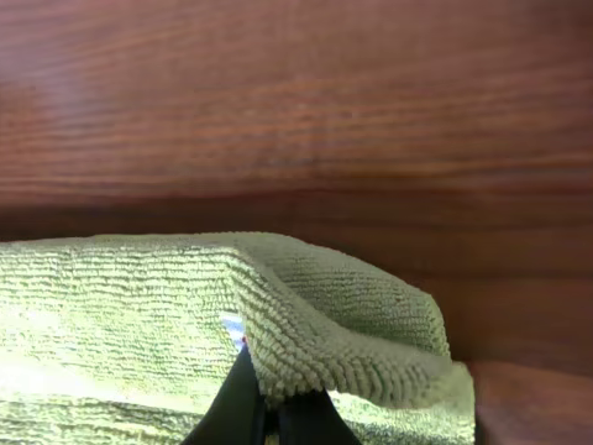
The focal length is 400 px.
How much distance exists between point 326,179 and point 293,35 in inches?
2.71

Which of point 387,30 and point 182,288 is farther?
point 387,30

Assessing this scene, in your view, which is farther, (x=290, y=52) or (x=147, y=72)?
(x=147, y=72)

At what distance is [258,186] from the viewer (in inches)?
6.51

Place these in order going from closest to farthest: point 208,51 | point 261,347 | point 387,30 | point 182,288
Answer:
point 261,347 → point 182,288 → point 387,30 → point 208,51

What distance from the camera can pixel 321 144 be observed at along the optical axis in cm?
16.1

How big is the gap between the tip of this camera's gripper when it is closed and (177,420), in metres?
0.069

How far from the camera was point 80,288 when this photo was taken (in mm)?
126

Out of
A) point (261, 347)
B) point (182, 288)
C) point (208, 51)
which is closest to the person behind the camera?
point (261, 347)

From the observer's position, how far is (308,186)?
0.522 feet

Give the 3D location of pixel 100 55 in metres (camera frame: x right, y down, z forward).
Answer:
(-0.105, -0.090, 0.207)

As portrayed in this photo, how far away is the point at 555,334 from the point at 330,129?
0.337ft

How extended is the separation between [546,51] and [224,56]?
128 millimetres

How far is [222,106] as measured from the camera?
0.584ft

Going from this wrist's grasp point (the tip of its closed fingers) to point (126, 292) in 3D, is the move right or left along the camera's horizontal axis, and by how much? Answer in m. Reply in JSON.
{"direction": "left", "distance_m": 0.047}

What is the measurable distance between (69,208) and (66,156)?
29 mm

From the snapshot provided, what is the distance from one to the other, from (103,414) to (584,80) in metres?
0.208

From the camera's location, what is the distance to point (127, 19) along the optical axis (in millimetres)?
206

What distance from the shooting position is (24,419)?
158mm

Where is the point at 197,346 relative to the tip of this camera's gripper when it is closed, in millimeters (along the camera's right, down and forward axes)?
(-25, 5, 30)

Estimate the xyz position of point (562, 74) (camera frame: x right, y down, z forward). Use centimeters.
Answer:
(9.0, -5.0, 14.1)

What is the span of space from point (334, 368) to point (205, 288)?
52mm

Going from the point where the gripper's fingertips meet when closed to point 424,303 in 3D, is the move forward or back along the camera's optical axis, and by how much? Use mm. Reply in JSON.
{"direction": "forward", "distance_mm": 26}

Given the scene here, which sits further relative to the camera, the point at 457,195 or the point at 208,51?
the point at 208,51

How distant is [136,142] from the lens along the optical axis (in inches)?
7.41

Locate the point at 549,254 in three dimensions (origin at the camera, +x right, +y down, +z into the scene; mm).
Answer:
(80, 10, 132)

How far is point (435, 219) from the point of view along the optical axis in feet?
0.471
